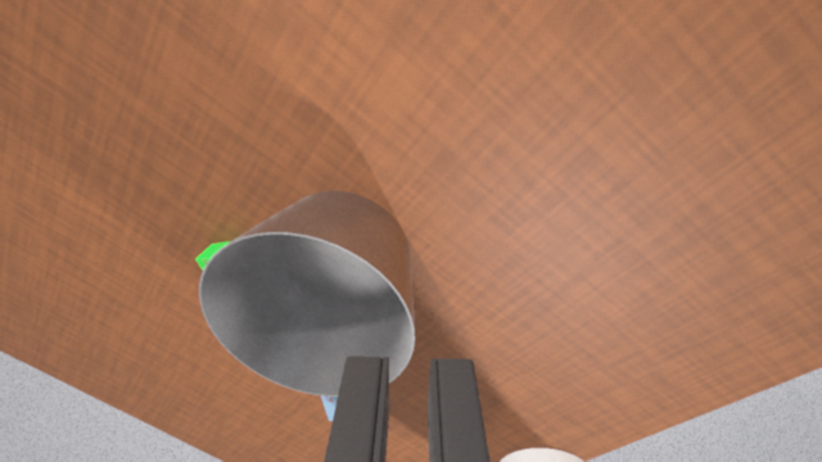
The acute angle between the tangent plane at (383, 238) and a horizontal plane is 80 degrees.
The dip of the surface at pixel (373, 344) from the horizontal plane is 80 degrees.
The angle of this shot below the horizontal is 58 degrees.
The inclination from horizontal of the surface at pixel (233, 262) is 81 degrees.
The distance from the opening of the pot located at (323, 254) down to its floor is 6.9 centimeters.
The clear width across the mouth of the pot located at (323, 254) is 11.5 centimeters.
